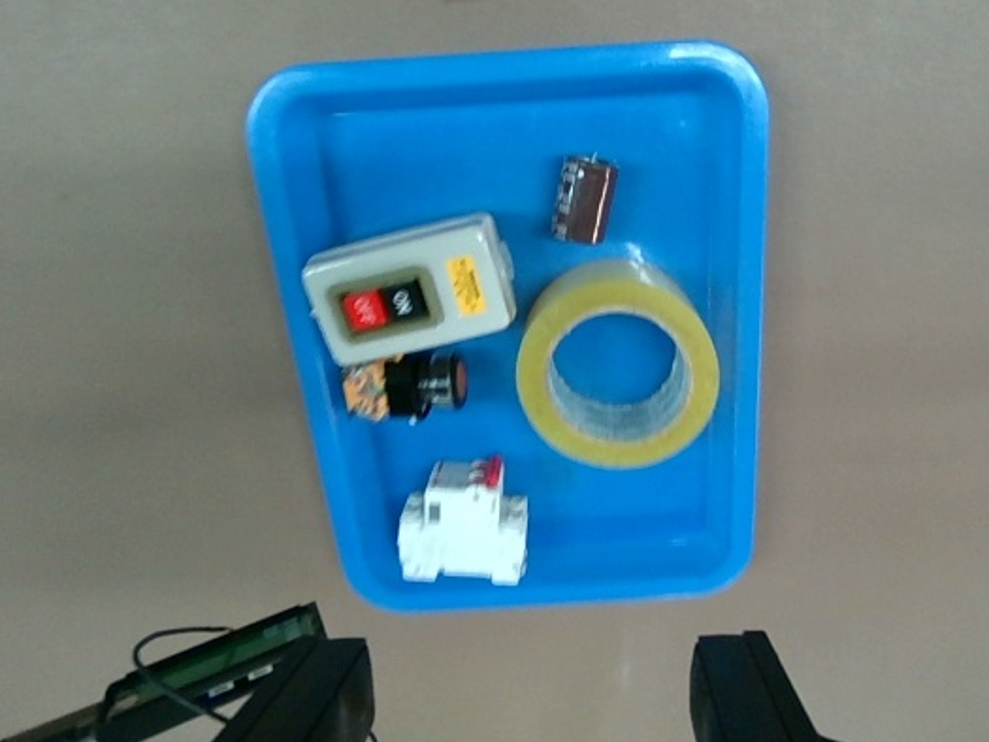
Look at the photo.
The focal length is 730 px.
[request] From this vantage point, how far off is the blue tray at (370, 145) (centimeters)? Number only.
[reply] 38.6
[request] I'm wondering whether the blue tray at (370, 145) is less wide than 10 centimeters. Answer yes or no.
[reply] no
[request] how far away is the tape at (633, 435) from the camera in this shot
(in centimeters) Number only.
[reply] 41.6
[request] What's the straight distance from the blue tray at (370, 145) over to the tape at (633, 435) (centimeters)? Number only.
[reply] 21.3
